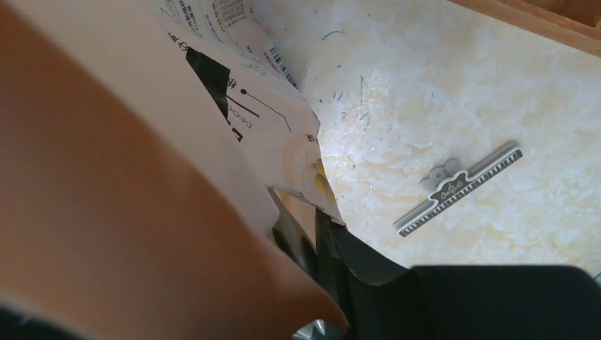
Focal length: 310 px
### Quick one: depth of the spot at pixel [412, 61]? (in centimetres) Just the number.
27.2

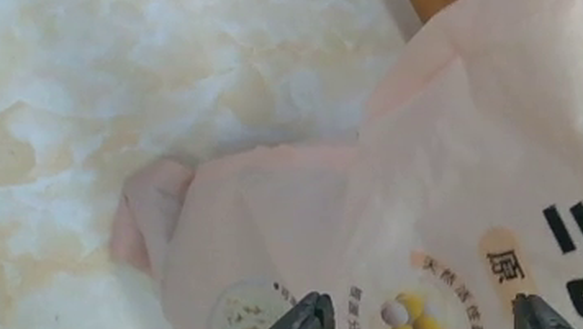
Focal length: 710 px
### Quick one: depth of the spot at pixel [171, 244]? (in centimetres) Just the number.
27.4

